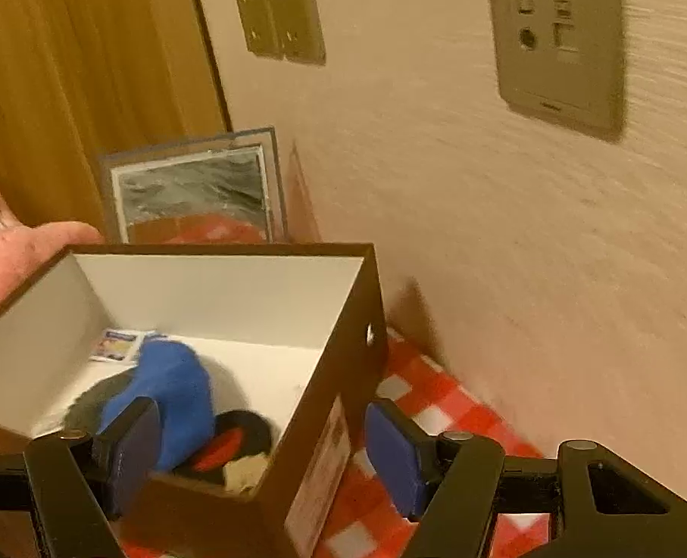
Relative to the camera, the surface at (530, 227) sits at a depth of 33.1 centimetres.
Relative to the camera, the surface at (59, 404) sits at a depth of 51.0 centimetres.
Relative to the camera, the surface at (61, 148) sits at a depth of 64.3 centimetres.
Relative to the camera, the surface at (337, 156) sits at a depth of 52.2 centimetres.
